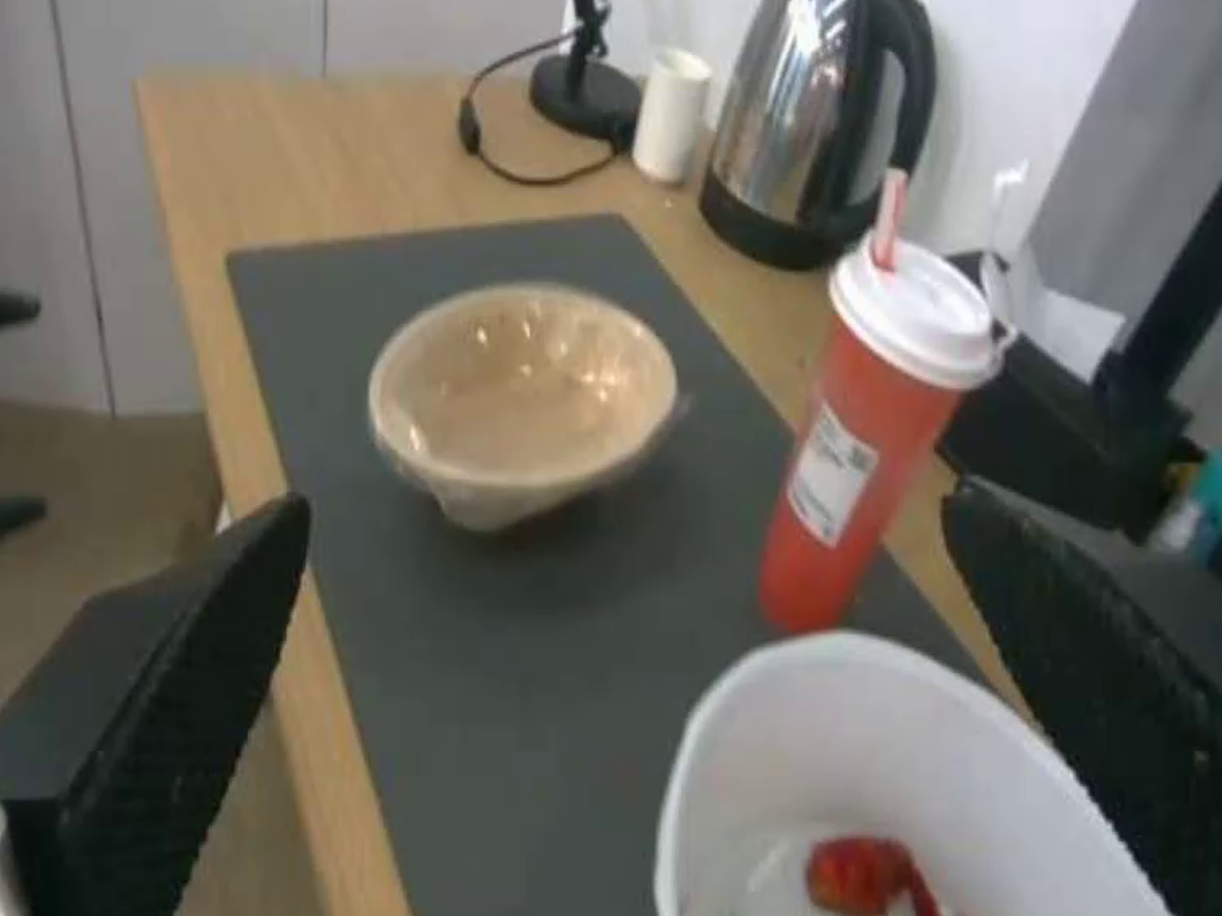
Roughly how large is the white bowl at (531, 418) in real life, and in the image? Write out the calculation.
Real size ≈ 15.3 cm
Opposite edges: (474, 289), (567, 499)
Apparent size = sqrt((567 - 474)^2 + (499 - 289)^2) = 230 px
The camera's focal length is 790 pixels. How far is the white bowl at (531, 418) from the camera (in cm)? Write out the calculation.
Distance = focal length * real size / apparent size = 790 * 15.3 / 230 = 52.6 cm
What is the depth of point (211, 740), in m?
0.093
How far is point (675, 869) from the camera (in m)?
0.303
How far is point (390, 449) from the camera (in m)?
0.448
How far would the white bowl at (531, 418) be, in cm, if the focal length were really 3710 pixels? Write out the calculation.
Distance = focal length * real size / apparent size = 3710 * 15.3 / 230 = 246.8 cm
